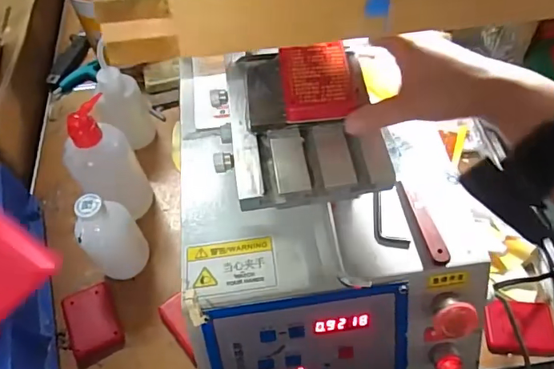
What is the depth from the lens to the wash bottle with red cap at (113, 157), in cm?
60.1
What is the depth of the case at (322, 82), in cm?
38.7
